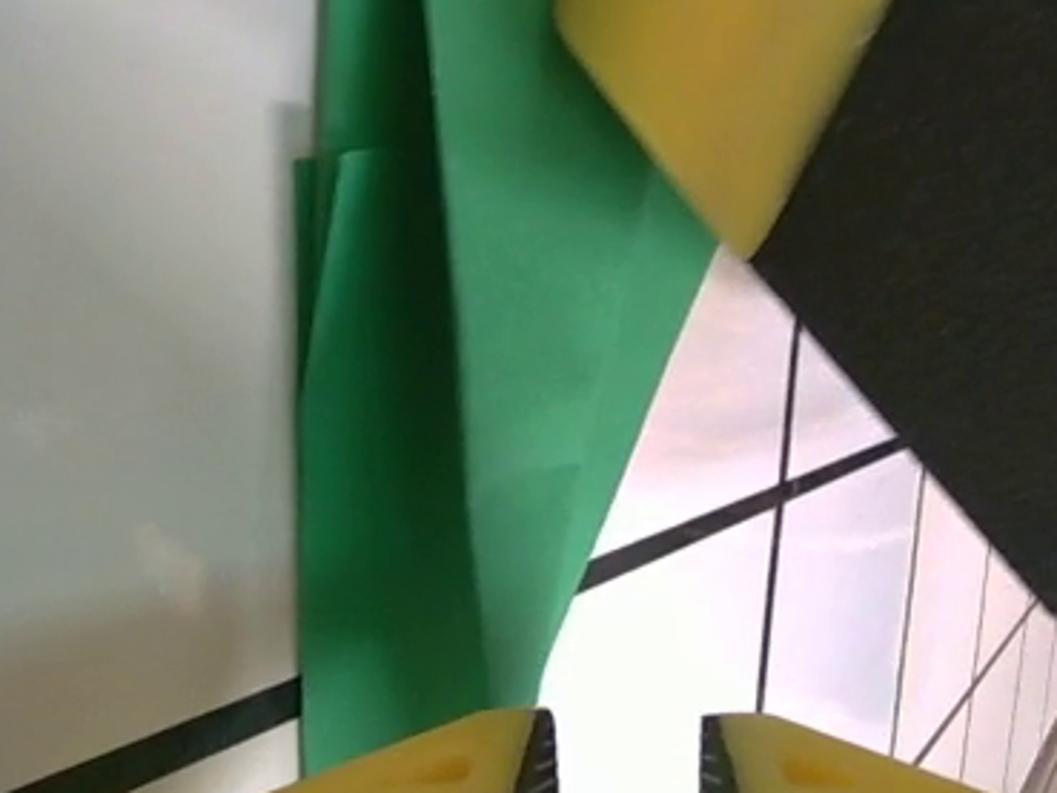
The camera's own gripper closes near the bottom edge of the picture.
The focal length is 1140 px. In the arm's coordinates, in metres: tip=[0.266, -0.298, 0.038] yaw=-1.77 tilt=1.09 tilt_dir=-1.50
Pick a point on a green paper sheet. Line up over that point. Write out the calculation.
Green paper sheet: pixel (508, 256)
Going straight down, the gripper lands at: (363, 679)
Offset right in the image ≈ 0.021 m
Offset up in the image ≈ 0.038 m
Image right, in the arm's axes = (cos(yaw), sin(yaw)) = (cos(-1.77), sin(-1.77)) = (-0.198, -0.980)
Image up, in the arm's axes = (-sin(yaw), cos(yaw)) = (0.980, -0.198)
Move = offset right × image right + offset up × image up = 0.021 × (-0.198, -0.980) + 0.038 × (0.980, -0.198) = (0.033, -0.028) m
New position = tip + move = (0.266, -0.298) + (0.033, -0.028) = (0.299, -0.326) m
Length of the move = √(0.033² + (-0.028)²) = 0.043 m
Lined up before the move (within 0.02 m)? 0.043 ≥ 0.02, so no
